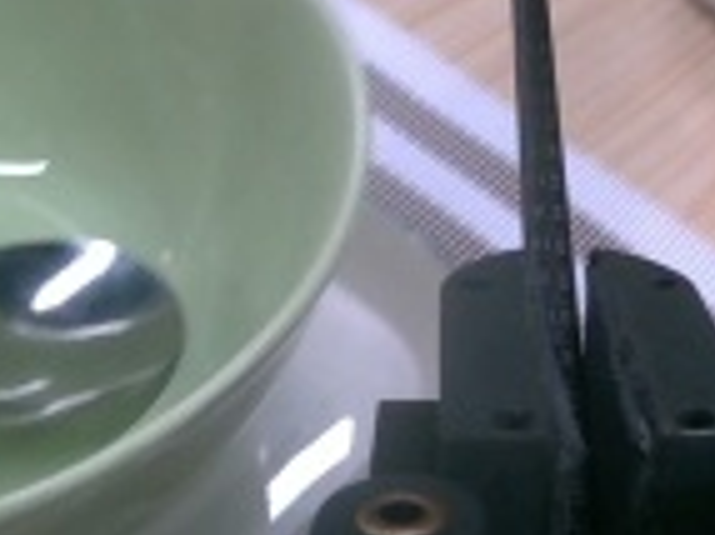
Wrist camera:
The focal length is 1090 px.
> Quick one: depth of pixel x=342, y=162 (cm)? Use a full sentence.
The depth of pixel x=342, y=162 is 13.7 centimeters.
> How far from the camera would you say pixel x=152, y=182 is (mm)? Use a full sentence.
The depth of pixel x=152, y=182 is 189 millimeters.
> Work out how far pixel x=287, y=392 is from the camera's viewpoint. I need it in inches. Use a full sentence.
From the viewpoint of this photo, pixel x=287, y=392 is 7.6 inches away.
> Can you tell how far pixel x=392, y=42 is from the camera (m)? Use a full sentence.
From where the picture was taken, pixel x=392, y=42 is about 0.257 meters away.
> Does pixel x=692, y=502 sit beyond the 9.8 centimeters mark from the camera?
Nope
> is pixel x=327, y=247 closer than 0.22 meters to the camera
Yep
